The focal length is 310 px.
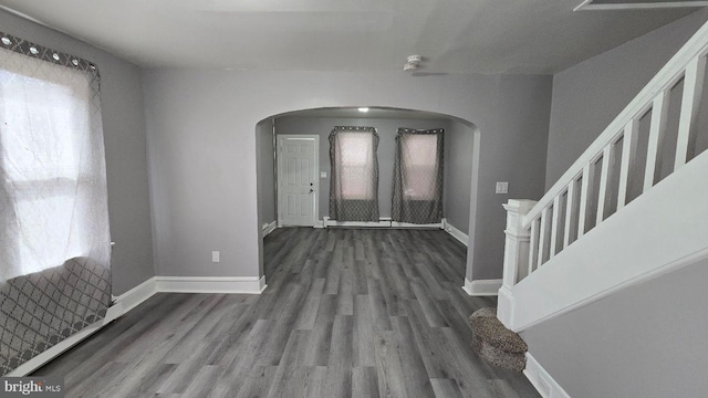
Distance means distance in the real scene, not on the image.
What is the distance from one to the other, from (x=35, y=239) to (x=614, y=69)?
173 inches

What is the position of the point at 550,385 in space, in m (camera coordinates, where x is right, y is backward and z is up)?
(1.24, -1.94, -1.18)

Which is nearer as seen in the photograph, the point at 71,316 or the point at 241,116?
the point at 71,316

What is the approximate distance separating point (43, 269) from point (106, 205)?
64 centimetres

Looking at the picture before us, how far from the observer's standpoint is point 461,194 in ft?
18.7

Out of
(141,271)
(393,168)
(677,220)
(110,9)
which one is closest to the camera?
(677,220)

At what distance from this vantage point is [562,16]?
1.92 meters

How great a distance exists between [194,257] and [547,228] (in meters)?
3.36

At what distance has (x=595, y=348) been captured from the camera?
1.67 m

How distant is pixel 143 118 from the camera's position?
3.18 m

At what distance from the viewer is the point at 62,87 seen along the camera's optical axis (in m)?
2.21

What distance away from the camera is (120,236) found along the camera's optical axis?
288cm

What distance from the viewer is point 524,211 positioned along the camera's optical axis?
2.11 meters

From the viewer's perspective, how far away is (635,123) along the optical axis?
4.39 ft

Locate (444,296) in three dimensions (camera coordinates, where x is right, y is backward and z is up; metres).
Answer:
(0.99, -3.38, -1.08)

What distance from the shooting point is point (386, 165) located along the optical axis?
665 centimetres

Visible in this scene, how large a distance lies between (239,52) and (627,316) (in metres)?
3.21

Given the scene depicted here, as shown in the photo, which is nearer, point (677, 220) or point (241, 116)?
point (677, 220)

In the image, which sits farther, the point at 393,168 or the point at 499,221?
the point at 393,168

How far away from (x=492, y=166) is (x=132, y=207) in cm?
376

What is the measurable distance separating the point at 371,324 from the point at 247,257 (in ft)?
5.10

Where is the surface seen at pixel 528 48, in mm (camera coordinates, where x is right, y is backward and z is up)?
(1394, -2455, 1208)

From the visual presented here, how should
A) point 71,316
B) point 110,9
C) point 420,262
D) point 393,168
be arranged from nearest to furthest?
1. point 110,9
2. point 71,316
3. point 420,262
4. point 393,168
